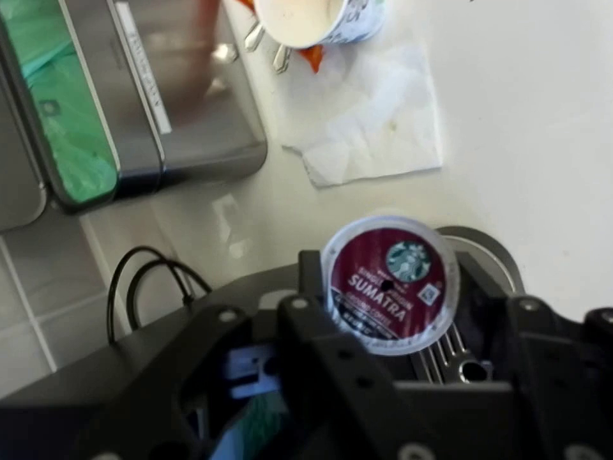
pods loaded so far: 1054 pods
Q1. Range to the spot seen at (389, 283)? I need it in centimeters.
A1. 15.2 cm.

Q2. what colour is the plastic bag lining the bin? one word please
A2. green

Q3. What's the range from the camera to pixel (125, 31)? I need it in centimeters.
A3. 40.8 cm.

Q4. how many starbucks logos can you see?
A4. there is one starbucks logo.

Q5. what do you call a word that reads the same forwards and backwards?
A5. a word like that is called a palindrome.

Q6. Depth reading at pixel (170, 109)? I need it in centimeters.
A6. 43.5 cm.

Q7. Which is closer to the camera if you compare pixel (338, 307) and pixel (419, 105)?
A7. Pixel (338, 307).

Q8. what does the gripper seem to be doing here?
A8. it seems to be handling a coffee pod over a coffee machine.

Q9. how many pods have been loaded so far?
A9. 1054 pods

